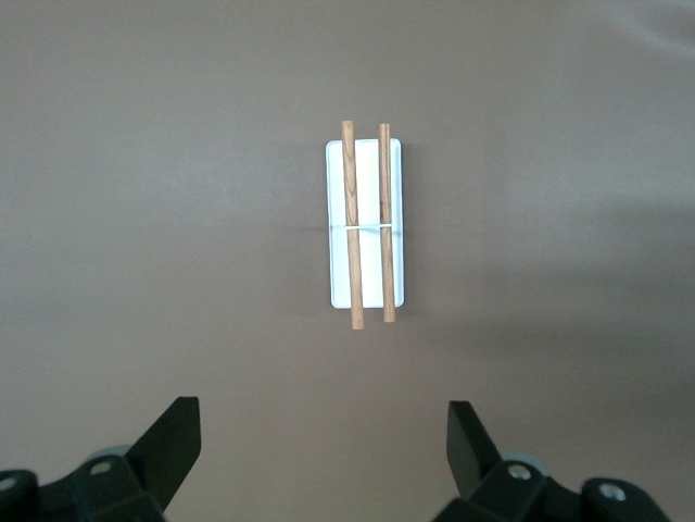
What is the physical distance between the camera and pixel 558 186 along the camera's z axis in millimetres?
598

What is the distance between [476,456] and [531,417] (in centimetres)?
59.7

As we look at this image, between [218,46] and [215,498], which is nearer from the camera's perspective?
[218,46]

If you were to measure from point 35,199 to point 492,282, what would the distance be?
2.255ft

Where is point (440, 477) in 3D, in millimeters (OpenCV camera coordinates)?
(138, 328, 648)

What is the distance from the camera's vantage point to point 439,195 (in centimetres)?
60.4

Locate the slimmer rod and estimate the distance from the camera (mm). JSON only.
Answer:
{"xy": [386, 218], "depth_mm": 514}

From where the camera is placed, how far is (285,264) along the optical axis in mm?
621

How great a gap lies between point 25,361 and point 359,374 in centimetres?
51.8

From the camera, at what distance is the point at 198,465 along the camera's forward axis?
0.656m

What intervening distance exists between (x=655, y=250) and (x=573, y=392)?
9.34 inches

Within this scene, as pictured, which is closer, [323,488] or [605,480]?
[605,480]

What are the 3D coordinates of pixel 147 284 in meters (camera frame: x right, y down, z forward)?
(-0.306, 0.028, 0.629)

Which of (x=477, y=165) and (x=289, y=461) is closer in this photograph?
(x=477, y=165)

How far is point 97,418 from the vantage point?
2.139 feet

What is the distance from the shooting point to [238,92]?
0.597 m

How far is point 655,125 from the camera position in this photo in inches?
23.05

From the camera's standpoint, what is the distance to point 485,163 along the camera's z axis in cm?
59.8

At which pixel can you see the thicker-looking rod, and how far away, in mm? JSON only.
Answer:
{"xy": [352, 221], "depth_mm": 491}
